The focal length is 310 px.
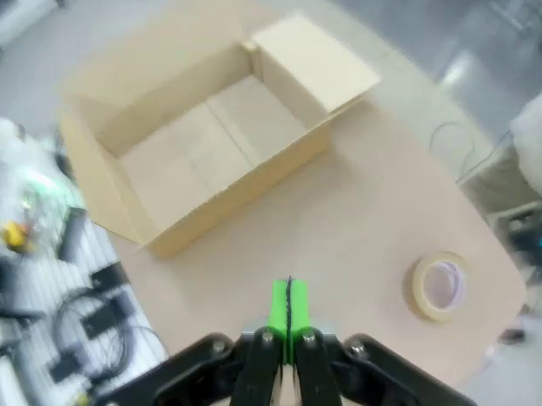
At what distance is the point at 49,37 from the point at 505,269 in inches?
141.23

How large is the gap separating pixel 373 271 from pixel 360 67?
0.347 m

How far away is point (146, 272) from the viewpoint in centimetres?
52.2

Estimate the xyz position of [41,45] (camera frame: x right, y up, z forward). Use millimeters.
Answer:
(-2220, 1540, 2186)

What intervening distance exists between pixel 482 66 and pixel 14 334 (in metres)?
2.847

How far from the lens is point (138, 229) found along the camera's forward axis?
0.471 m

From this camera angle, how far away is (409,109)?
162.9cm

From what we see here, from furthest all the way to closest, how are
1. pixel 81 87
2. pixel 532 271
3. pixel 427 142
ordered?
pixel 427 142 → pixel 532 271 → pixel 81 87

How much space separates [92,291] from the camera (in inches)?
25.07

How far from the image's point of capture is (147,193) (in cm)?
57.4

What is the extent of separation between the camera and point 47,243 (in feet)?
2.349

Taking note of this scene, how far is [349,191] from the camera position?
54.2 centimetres

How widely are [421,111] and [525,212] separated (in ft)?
2.716

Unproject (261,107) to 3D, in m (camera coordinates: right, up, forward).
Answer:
(-0.020, 0.194, 0.618)

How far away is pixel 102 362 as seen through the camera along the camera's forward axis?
601 millimetres

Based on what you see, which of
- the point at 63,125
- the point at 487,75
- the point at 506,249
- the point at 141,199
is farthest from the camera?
the point at 487,75

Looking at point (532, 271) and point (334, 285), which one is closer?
point (334, 285)

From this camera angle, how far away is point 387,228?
0.513 metres

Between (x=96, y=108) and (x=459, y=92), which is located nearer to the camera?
(x=96, y=108)

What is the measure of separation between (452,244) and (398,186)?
145 mm

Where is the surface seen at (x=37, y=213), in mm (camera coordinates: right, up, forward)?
(-684, -28, 746)

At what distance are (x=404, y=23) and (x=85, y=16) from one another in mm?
2767

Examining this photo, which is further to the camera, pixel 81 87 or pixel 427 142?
pixel 427 142
